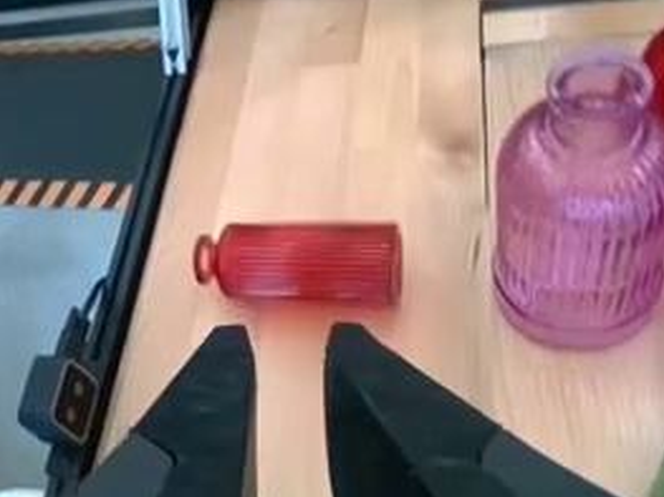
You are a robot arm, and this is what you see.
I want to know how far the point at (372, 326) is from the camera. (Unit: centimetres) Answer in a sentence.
The point at (372, 326) is at a depth of 54.1 cm.
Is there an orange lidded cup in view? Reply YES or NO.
NO.
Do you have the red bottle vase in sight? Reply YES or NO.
YES.
